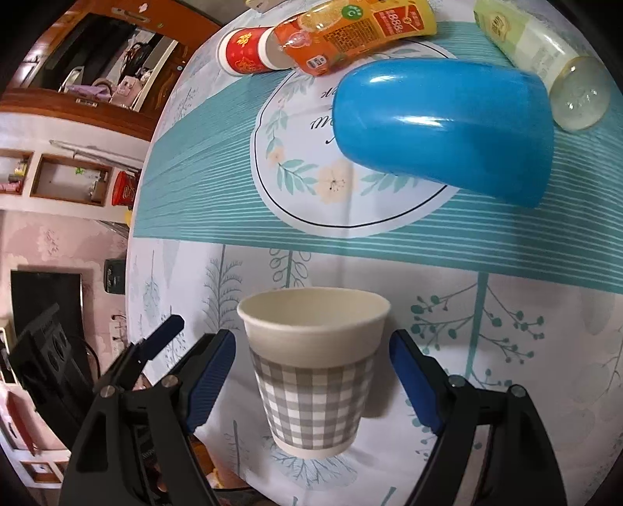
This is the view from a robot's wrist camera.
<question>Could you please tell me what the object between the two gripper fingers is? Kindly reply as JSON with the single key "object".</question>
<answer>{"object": "paper cup"}</answer>
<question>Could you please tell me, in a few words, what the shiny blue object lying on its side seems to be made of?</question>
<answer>Smooth, shiny plastic</answer>
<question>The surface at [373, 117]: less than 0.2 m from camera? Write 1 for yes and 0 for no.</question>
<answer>1</answer>
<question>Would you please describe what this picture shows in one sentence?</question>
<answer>A robot gripper's two dark fingers are positioned on either side of a checked paper cup on a patterned tablecloth, with a blue cup, a red and white cup and bottles lying nearby and a room in the background.</answer>
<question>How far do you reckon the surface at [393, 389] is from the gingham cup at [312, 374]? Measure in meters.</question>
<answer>0.072</answer>
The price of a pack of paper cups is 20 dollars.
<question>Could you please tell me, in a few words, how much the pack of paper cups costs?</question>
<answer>20 dollars</answer>
